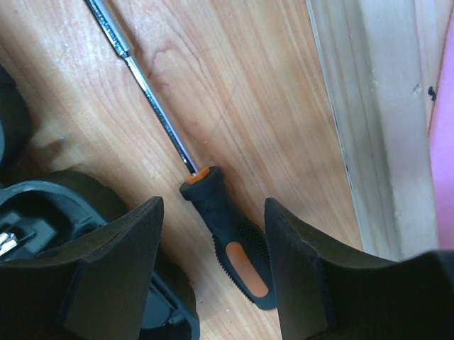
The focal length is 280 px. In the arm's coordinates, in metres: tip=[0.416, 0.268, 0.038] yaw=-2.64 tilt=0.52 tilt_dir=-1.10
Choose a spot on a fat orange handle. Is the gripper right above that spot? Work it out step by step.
Fat orange handle: pixel (240, 242)
Where the gripper would land: (213, 204)
Gap right in the picture: about 0.014 m
Gap up in the picture: about -0.019 m
Picture right, in the arm's axes = (cos(yaw), sin(yaw)) = (cos(-2.64), sin(-2.64)) = (-0.877, -0.481)
Picture up, in the arm's axes = (-sin(yaw), cos(yaw)) = (0.481, -0.877)
Move = gap right * picture right + gap up * picture up = 0.014 * (-0.877, -0.481) + (-0.019) * (0.481, -0.877) = (-0.021, 0.010) m
New position = tip + move = (0.416, 0.268) + (-0.021, 0.010) = (0.395, 0.278) m
Distance to move = sqrt((-0.021)^2 + 0.010^2) = 0.023 m
Lined up (within 0.02 m)? 0.023 >= 0.02, so no
